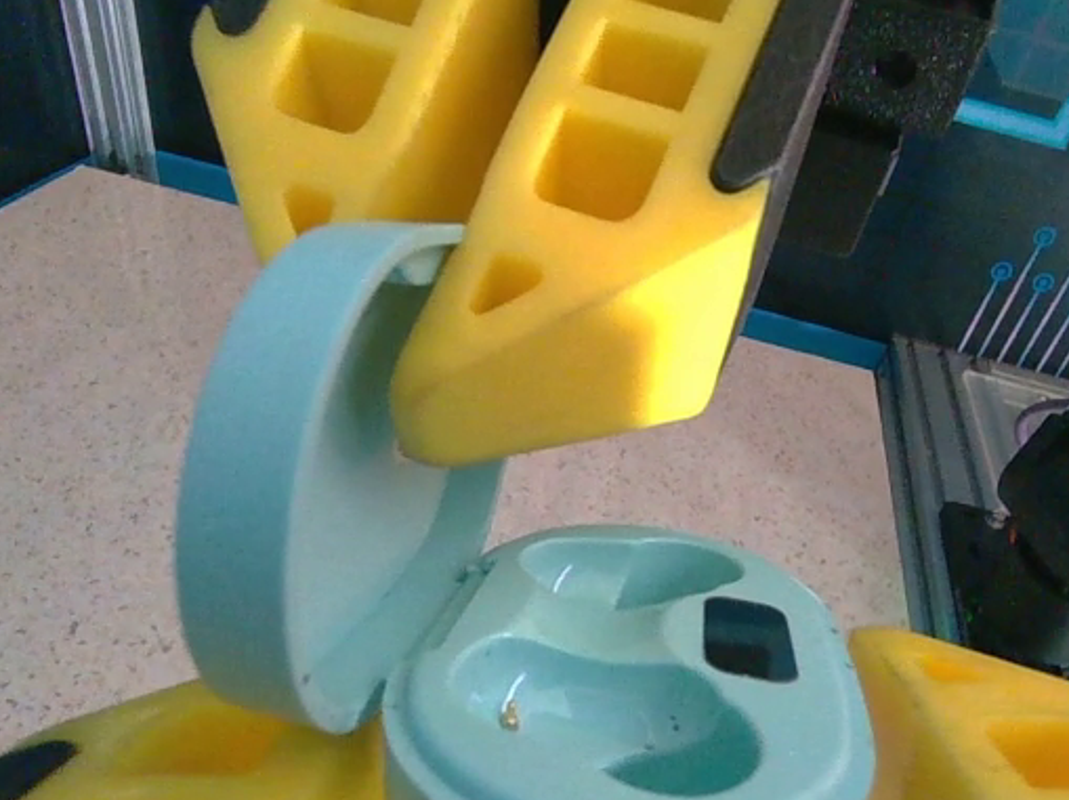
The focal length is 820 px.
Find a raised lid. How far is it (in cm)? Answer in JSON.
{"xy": [295, 475], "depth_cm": 4.9}
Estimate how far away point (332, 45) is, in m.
0.079
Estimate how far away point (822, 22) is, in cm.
7.7
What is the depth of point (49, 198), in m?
0.648
